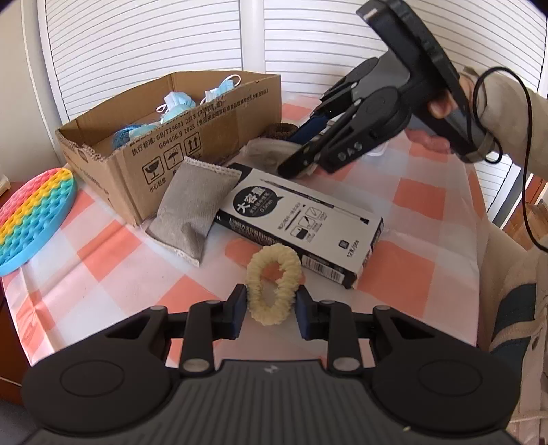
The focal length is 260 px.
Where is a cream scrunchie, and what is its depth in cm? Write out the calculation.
Position in the image: (265, 314)
Endpoints: (258, 321), (282, 245)
Size in the image = √((282 - 258)² + (321 - 245)²) = 80 px
Actual size ≈ 4.8 cm
Depth = focal length × actual size / size in the image = 260 × 4.8 / 80 = 15.6 cm
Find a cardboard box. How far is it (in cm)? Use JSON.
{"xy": [132, 176], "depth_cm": 18.5}
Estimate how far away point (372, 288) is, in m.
0.172
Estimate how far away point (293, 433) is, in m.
0.038
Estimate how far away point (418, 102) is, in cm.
14.6
